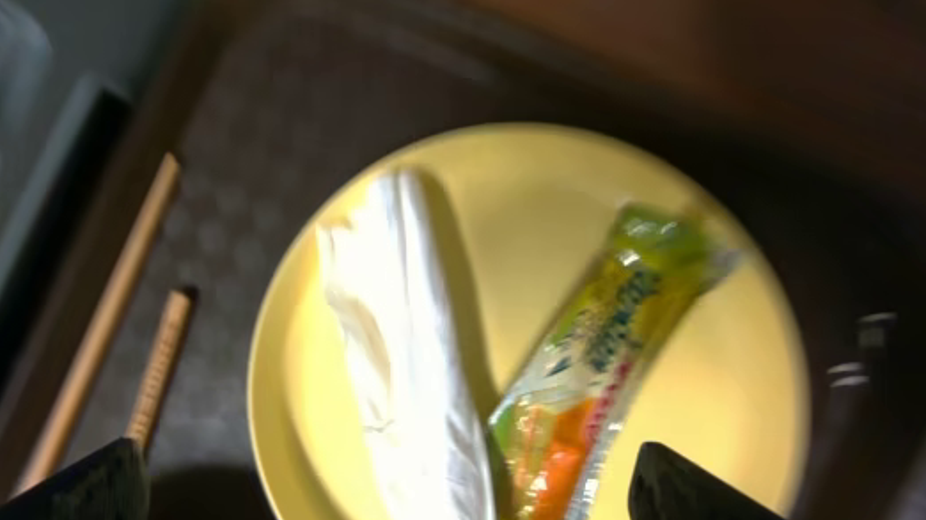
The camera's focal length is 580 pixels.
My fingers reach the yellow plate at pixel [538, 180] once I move 5.6 centimeters right, 1.8 centimeters up and 13.4 centimeters forward.
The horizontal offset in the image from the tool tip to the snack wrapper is 9.5 centimeters right.
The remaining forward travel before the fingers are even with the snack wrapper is 10.9 centimeters.
